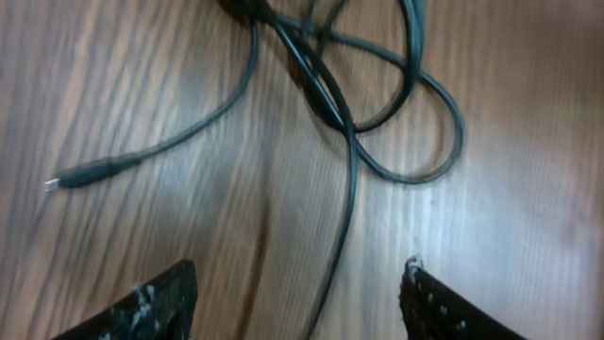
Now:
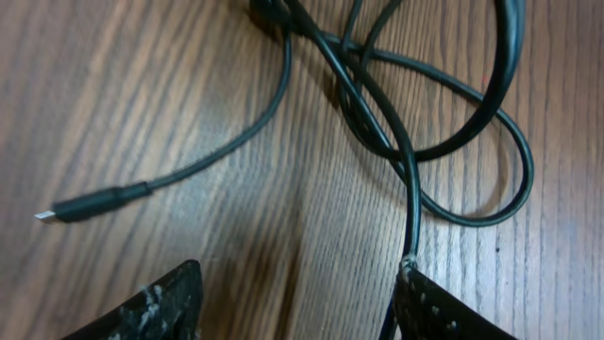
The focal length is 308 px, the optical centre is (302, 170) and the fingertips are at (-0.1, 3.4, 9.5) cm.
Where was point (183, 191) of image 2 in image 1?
[168, 160]
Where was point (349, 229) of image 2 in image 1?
[310, 188]
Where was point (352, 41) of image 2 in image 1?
[312, 24]
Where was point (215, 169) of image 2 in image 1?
[195, 140]
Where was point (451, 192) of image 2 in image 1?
[396, 155]
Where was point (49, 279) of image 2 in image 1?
[59, 235]
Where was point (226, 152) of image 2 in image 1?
[203, 126]
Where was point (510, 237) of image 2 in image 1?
[442, 192]
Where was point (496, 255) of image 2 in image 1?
[431, 207]
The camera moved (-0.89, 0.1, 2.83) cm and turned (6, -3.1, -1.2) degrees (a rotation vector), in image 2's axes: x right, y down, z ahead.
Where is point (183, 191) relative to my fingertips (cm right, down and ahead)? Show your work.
In image 1: (168, 160)
Lens distortion: small
Without the rotation = (168, 160) rotated by (-6, 3.1, 1.2) degrees = (187, 190)
Shift in x = 187 - 183 = 4 px, too small to triangulate
Estimated depth: about 14.1 cm
Right of the camera = (x - centre x) * depth / focal length = (183 - 302) * 14.1 / 308 = -5.4 cm
Down from the camera = (y - centre y) * depth / focal length = (191 - 170) * 14.1 / 308 = 1.0 cm
Offset = (right, down, depth) - fingertips = (-5.4, 1.0, 14.1) - (-0.1, 3.4, 9.5) = (-5.3, -2.4, 4.6) cm
Between the fingers? no
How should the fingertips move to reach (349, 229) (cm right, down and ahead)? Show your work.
In image 1: (310, 188)
Lens distortion: small
Without the rotation = (310, 188) rotated by (-6, 3.1, 1.2) degrees = (326, 221)
Shift in x = 326 - 349 = -23 px
Pixels from centre = 326 - 302 = 24 px
Depth = (focal length * move right - pixels from centre * move ahead) / shift = (308 * (-0.89) - 24 * 2.83) / (-23) = (-274.12 - 67.92) / (-23) = -342.04 / (-23) = 14.9 cm
Right of the camera = (x - centre x) * depth / focal length = (349 - 302) * 14.9 / 308 = 2.3 cm
Down from the camera = (y - centre y) * depth / focal length = (229 - 170) * 14.9 / 308 = 2.9 cm
Offset = (right, down, depth) - fingertips = (2.3, 2.9, 14.9) - (-0.1, 3.4, 9.5) = (2.4, -0.5, 5.4) cm
Between the fingers? no
